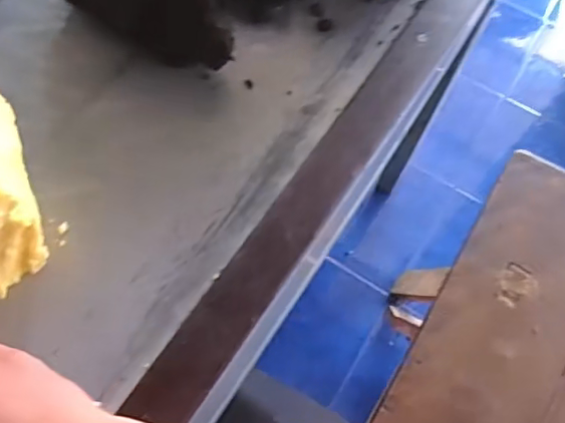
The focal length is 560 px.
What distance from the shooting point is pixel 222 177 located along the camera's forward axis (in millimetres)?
384

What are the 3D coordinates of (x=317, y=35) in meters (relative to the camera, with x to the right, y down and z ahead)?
(0.027, -0.140, 0.447)

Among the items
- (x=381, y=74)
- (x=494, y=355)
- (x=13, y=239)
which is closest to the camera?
(x=13, y=239)

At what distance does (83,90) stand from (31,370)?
22.1 cm

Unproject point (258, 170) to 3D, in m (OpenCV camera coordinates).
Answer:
(-0.017, -0.028, 0.387)

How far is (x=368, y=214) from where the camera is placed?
48.74 inches

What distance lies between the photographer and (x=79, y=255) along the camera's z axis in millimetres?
355

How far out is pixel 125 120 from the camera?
1.307 ft

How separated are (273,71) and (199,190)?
116mm

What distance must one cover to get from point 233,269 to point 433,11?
0.267 metres

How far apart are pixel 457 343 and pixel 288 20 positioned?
368 mm

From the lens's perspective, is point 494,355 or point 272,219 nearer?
point 272,219

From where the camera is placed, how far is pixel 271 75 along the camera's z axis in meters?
0.426

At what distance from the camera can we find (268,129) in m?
0.404

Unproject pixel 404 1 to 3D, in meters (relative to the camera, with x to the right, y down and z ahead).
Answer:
(0.100, -0.174, 0.469)

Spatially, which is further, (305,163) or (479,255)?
(479,255)

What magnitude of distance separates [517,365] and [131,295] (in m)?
0.432

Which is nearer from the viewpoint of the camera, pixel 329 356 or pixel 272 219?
pixel 272 219

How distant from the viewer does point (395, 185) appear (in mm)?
1237

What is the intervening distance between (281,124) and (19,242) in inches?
7.62

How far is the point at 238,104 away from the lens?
16.28 inches

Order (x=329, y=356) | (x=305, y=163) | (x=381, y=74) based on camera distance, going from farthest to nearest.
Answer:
(x=329, y=356) > (x=381, y=74) > (x=305, y=163)

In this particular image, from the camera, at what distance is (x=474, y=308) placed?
618 mm
